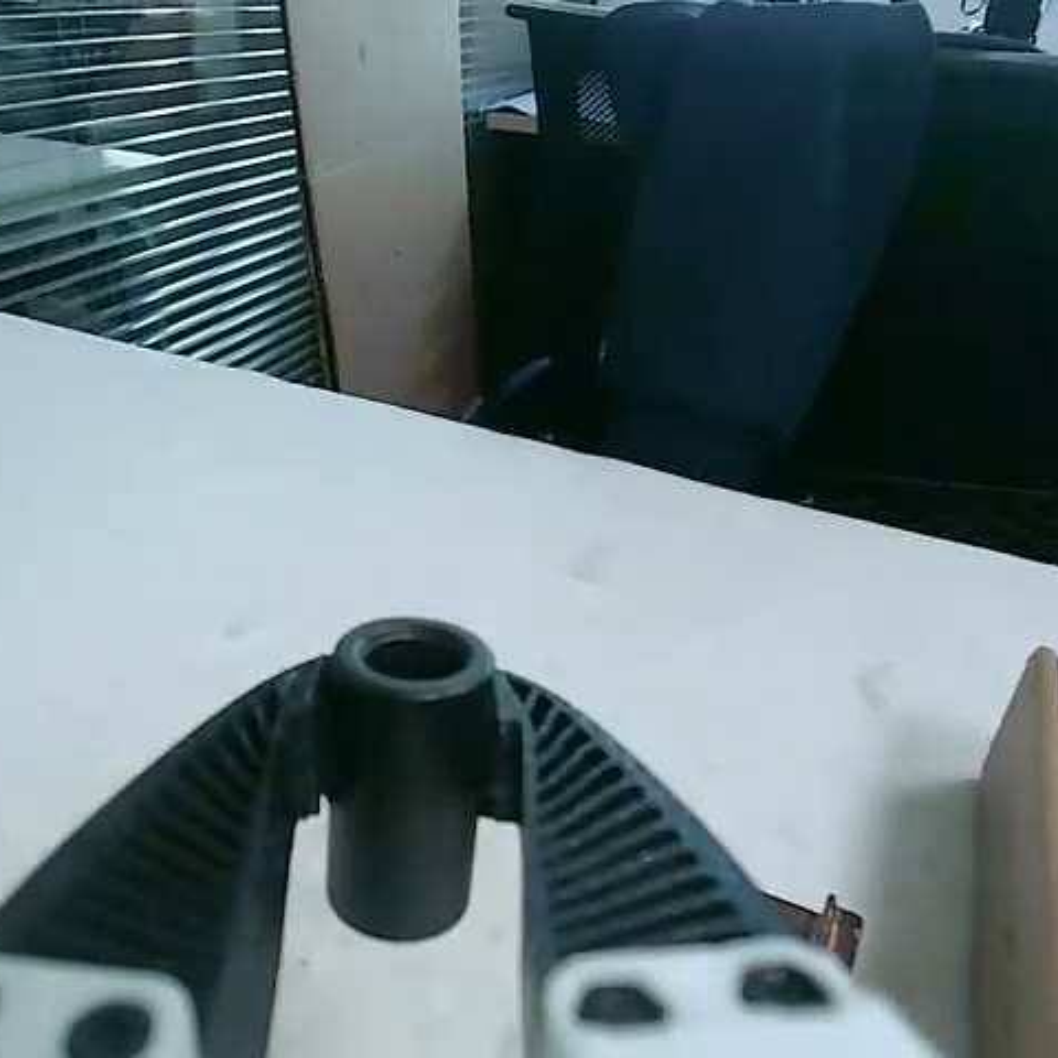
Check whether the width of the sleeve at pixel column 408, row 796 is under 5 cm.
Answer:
Yes.
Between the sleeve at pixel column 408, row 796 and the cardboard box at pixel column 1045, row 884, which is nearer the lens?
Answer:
The sleeve.
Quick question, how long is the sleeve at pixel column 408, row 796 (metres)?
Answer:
0.042 m.
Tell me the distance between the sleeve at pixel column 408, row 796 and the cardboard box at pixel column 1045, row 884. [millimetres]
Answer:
169 mm.
